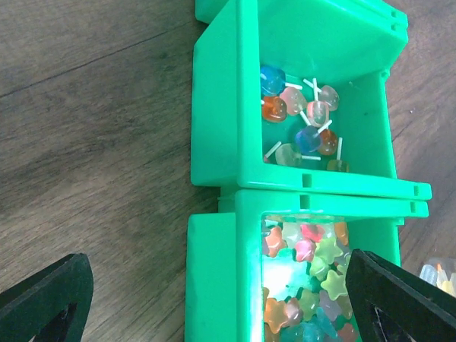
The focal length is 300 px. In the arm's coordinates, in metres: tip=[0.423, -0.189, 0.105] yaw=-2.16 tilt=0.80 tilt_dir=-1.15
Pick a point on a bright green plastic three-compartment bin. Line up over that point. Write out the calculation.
Bright green plastic three-compartment bin: pixel (308, 26)
Spot straight below the gripper: (144, 252)
Gap right in the image ~ 0.087 m
Gap up in the image ~ 0.143 m
Image right, in the arm's axes = (cos(yaw), sin(yaw)) = (cos(-2.16), sin(-2.16)) = (-0.556, -0.831)
Image up, in the arm's axes = (-sin(yaw), cos(yaw)) = (0.831, -0.556)
Move = gap right * image right + gap up * image up = 0.087 * (-0.556, -0.831) + 0.143 * (0.831, -0.556) = (0.070, -0.152) m
Goal = tip + move = (0.423, -0.189) + (0.070, -0.152) = (0.493, -0.341) m
Length of the move = sqrt(0.070**2 + (-0.152)**2) = 0.167 m
Lined up before the move (within 0.02 m)? 0.167 >= 0.02, so no
